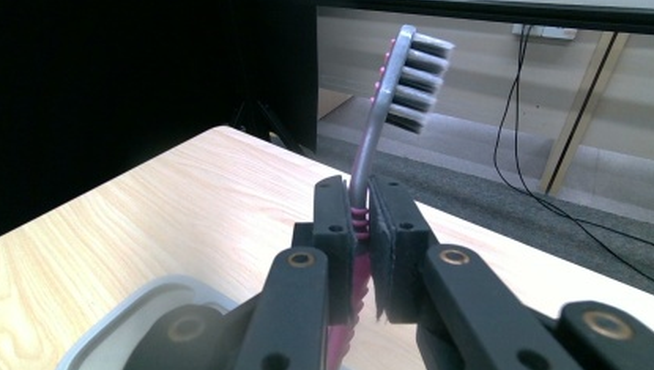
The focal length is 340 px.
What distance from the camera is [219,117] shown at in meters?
1.345

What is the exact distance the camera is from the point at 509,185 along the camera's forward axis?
1.488 metres

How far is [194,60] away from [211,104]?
17.3 cm

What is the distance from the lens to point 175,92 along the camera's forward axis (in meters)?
1.152

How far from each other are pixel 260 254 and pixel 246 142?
24.0 centimetres

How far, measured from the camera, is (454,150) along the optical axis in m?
1.648

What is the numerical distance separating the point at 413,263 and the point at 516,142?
5.016 feet

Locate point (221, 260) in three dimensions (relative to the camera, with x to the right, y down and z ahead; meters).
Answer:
(-0.109, 0.078, 0.354)

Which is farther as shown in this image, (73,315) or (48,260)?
(48,260)

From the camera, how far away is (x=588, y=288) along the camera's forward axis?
0.992ft

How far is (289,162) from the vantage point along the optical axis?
49.1 centimetres

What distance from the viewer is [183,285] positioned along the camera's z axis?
0.194 metres

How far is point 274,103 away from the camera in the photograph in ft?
4.707

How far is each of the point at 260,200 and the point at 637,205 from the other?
153.5 centimetres

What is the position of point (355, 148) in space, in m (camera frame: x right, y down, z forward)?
(0.149, -0.190, 1.795)

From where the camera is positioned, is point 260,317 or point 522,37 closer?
point 260,317

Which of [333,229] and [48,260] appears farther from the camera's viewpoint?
[48,260]

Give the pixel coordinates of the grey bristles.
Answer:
[418,82]
